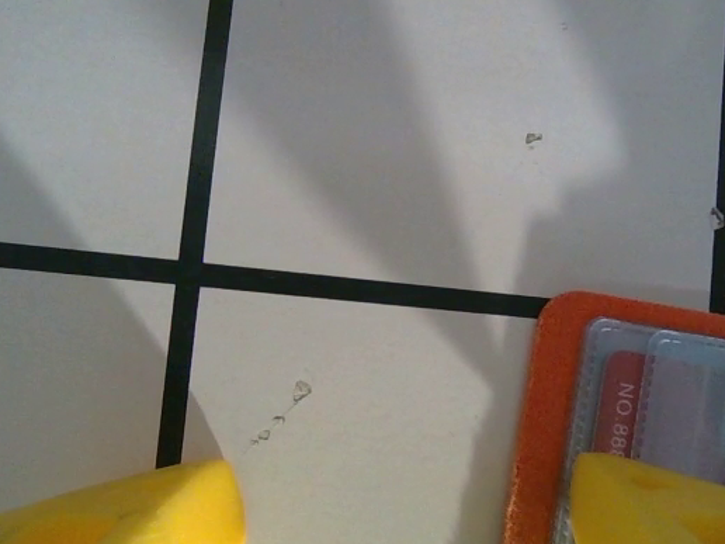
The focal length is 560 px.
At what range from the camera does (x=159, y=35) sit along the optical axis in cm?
9.5

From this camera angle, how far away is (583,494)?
0.086 metres

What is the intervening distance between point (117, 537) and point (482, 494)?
0.198 ft

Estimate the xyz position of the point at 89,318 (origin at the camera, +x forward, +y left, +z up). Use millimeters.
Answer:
(91, 44, -7)

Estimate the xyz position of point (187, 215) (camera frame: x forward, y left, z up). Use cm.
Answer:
(9.4, 2.9, 0.9)

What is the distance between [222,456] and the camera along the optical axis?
0.093m

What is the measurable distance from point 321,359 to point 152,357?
1.08 inches

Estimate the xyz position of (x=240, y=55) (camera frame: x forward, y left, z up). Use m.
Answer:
(0.096, 0.021, 0.037)

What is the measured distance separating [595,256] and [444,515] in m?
0.055

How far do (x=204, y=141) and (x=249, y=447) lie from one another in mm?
52

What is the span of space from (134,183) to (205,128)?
0.015 m

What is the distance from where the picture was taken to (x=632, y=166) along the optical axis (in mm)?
105

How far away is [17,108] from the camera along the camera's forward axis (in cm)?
9.2

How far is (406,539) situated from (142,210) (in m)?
0.072

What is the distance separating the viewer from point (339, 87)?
3.87 inches

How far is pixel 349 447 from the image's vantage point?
3.76 inches

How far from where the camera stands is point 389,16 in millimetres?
100

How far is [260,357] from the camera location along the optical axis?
0.310ft
